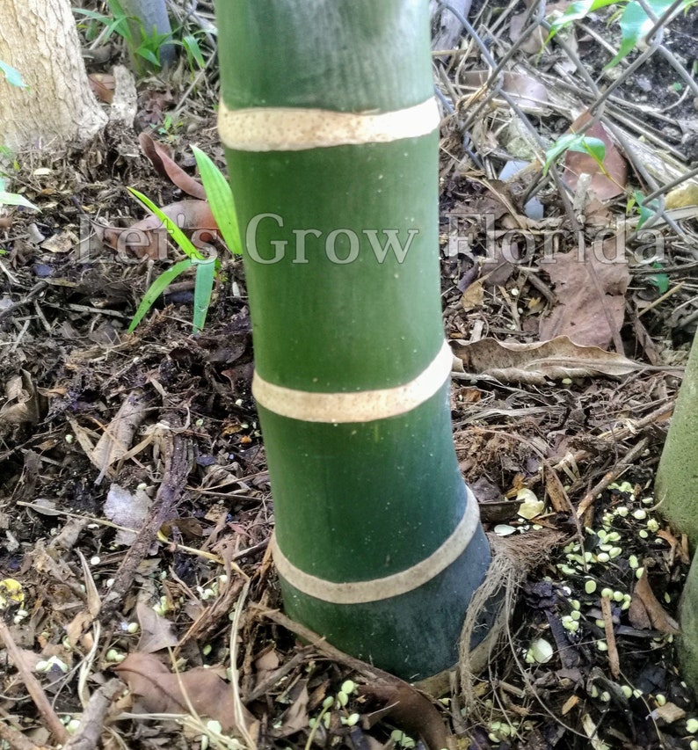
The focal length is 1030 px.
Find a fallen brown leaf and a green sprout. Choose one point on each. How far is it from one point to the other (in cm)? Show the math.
Fallen brown leaf: at (178, 690), depth ≈ 49.2 cm
Green sprout: at (188, 249), depth ≈ 70.2 cm
Gap across the image ≈ 23.8 cm
Depth gap = 70.2 - 49.2 = 21.0 cm
Straight-line distance = √(gap across the image² + depth gap²) = √(23.8² + 21.0²) = 31.7 cm
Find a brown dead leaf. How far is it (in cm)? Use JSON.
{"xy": [539, 360], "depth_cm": 67.3}
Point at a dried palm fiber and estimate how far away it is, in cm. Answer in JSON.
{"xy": [504, 598], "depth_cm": 51.2}
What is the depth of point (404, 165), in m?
0.397
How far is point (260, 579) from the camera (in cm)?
53.7
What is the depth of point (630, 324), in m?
0.705
